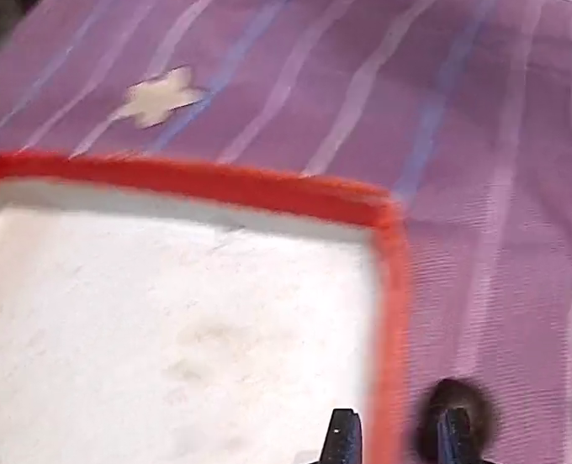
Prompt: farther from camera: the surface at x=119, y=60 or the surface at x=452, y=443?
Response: the surface at x=119, y=60

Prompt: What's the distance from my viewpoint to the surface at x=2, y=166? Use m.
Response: 0.230 m

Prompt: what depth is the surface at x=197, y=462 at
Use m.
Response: 0.151 m

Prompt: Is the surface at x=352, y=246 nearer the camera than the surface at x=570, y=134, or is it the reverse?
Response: the surface at x=352, y=246

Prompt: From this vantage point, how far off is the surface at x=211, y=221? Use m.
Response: 0.217 m

